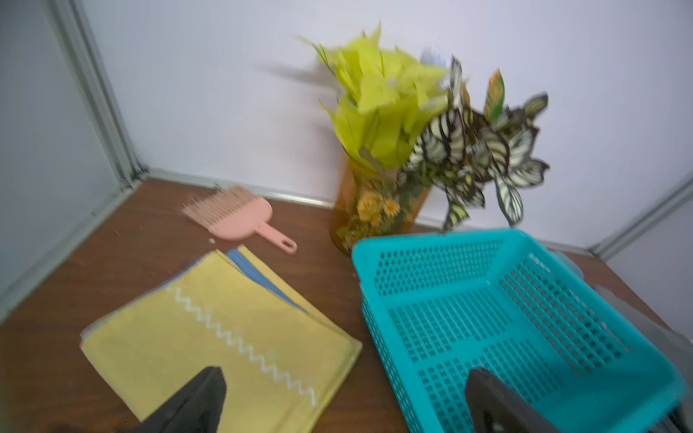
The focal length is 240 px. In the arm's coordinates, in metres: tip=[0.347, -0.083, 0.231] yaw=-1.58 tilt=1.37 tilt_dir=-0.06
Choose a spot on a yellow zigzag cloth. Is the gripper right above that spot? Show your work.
Yellow zigzag cloth: at (210, 337)
Spot straight below the gripper: below the picture
Offset right in the picture: about -0.109 m
Offset up in the picture: about 0.100 m
Picture right, in the arm's axes = (cos(yaw), sin(yaw)) = (cos(-1.58), sin(-1.58)) = (-0.009, -1.000)
Picture up, in the arm's axes = (-sin(yaw), cos(yaw)) = (1.000, -0.009)
Move = offset right * picture right + offset up * picture up = -0.109 * (-0.009, -1.000) + 0.100 * (1.000, -0.009) = (0.101, 0.108) m
Goal = tip + move = (0.347, -0.083) + (0.101, 0.108) = (0.448, 0.025) m
Length of the move = sqrt(0.101^2 + 0.108^2) = 0.148 m
Lined up (within 0.02 m)? 0.148 >= 0.02, so no
